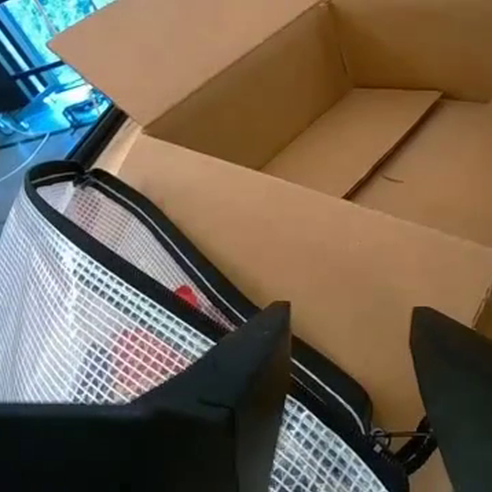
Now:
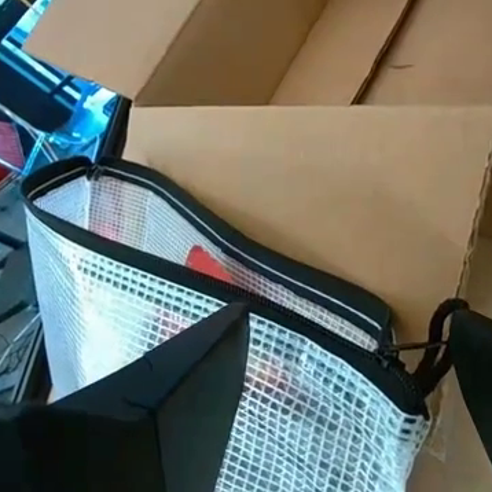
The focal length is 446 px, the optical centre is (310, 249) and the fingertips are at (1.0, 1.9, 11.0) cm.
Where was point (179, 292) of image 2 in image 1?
[167, 318]
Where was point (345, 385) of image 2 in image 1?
[335, 461]
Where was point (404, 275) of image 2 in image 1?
[388, 371]
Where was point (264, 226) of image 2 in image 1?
[256, 286]
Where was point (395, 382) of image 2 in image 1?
[389, 469]
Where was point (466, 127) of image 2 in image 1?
[472, 260]
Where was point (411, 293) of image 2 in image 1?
[393, 389]
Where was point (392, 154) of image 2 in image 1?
[398, 260]
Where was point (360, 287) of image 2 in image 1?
[340, 369]
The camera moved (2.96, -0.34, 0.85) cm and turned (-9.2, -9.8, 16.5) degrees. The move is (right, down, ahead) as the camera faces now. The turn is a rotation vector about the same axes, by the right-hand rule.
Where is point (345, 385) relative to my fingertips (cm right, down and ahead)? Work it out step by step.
In image 1: (335, 461)
Lens distortion: small
With the camera's turn undone = (335, 461) rotated by (9.2, 9.8, -16.5) degrees = (457, 359)
Disparity in x = 457 - 345 = 112 px
Pixels from centre = 457 - 310 = 147 px
Depth = (focal length * move right - pixels from centre * move ahead) / disparity = (446 * 2.96 - 147 * 0.85) / 112 = (1320.16 - 124.95) / 112 = 1195.21 / 112 = 10.7 cm
Right of the camera = (x - centre x) * depth / focal length = (345 - 310) * 10.7 / 446 = 0.8 cm
Down from the camera = (y - centre y) * depth / focal length = (385 - 249) * 10.7 / 446 = 3.3 cm
Offset = (right, down, depth) - fingertips = (0.8, 3.3, 10.7) - (1.0, 1.9, 11.0) = (-0.2, 1.4, -0.3) cm
Between the fingers? maybe
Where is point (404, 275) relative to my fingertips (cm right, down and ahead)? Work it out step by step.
In image 1: (388, 371)
Lens distortion: small
With the camera's turn undone = (388, 371) rotated by (9.2, 9.8, -16.5) degrees = (488, 263)
Disparity in x = 488 - 404 = 84 px
Pixels from centre = 488 - 310 = 178 px
Depth = (focal length * move right - pixels from centre * move ahead) / disparity = (446 * 2.96 - 178 * 0.85) / 84 = (1320.16 - 151.3) / 84 = 1168.86 / 84 = 13.9 cm
Right of the camera = (x - centre x) * depth / focal length = (404 - 310) * 13.9 / 446 = 2.9 cm
Down from the camera = (y - centre y) * depth / focal length = (275 - 249) * 13.9 / 446 = 0.8 cm
Offset = (right, down, depth) - fingertips = (2.9, 0.8, 13.9) - (1.0, 1.9, 11.0) = (1.9, -1.1, 2.9) cm
Between the fingers? no
